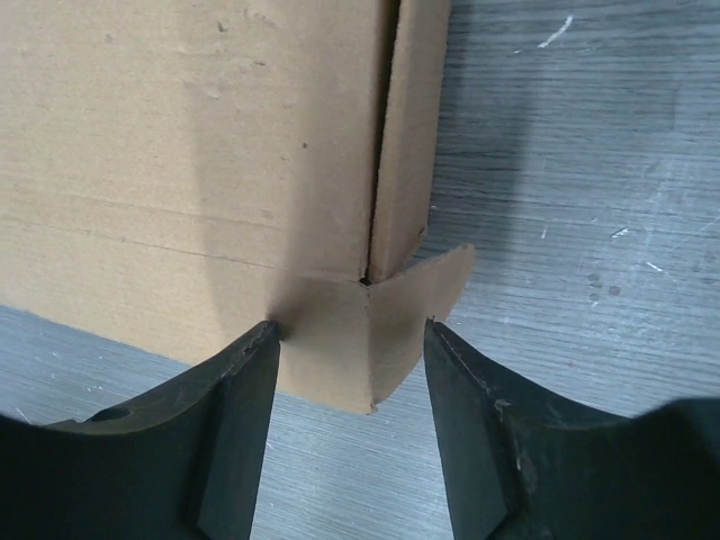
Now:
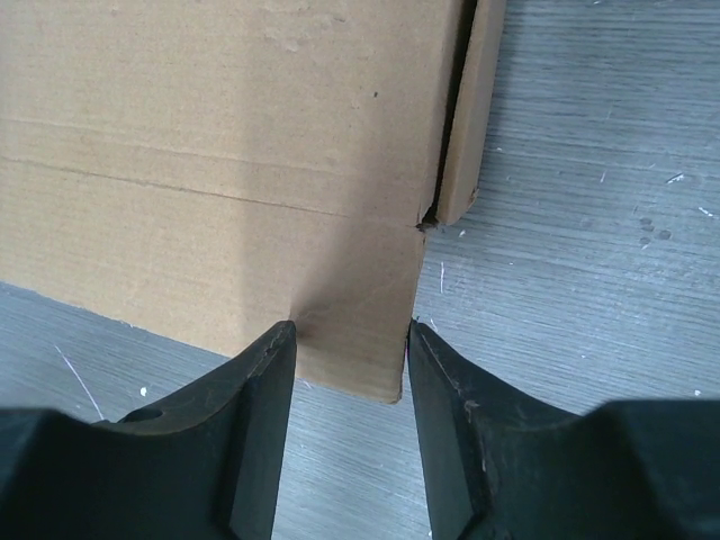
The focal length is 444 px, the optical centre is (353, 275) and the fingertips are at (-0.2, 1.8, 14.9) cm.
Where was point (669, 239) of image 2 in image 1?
[620, 295]
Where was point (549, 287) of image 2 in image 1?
[501, 346]
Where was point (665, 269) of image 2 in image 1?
[618, 326]
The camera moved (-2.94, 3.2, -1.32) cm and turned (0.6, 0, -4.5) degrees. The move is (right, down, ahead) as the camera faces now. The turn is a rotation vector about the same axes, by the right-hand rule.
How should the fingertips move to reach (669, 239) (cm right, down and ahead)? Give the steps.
Same point in image 1: (620, 295)
Lens distortion: small
With the camera's turn undone = (620, 295) rotated by (-0.6, 0, 4.5) degrees = (618, 321)
Parallax in y = 321 - 239 = 82 px
Pixels from centre = 321 - 275 = 46 px
Depth = (focal length · move down - pixels from centre · move ahead) / parallax = (444 · 3.2 - 46 · (-1.32)) / 82 = (1420.8 - (-60.72)) / 82 = 1481.52 / 82 = 18.1 cm
Right of the camera ≈ 13.1 cm
Down from the camera ≈ -1.5 cm
Offset = (right, down, depth) - fingertips = (13.1, -1.5, 18.1) - (-0.2, 1.8, 14.9) = (13.3, -3.3, 3.2) cm
Is that point where the fingertips would close? no
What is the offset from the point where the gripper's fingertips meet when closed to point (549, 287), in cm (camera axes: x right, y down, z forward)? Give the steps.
Same point in image 1: (501, 346)
Lens distortion: small
With the camera's turn undone = (501, 346) rotated by (-0.6, 0, 4.5) degrees = (495, 362)
Parallax in y = 362 - 287 = 75 px
Pixels from centre = 362 - 275 = 87 px
Depth = (focal length · move down - pixels from centre · move ahead) / parallax = (444 · 3.2 - 87 · (-1.32)) / 75 = (1420.8 - (-114.84)) / 75 = 1535.64 / 75 = 20.5 cm
Right of the camera = (x - centre x) · depth / focal length = (549 - 353) · 20.5 / 444 = 9.0 cm
Down from the camera = (y - centre y) · depth / focal length = (287 - 275) · 20.5 / 444 = 0.6 cm
Offset = (right, down, depth) - fingertips = (9.0, 0.6, 20.5) - (-0.2, 1.8, 14.9) = (9.2, -1.2, 5.6) cm
Is that point where the fingertips would close? no
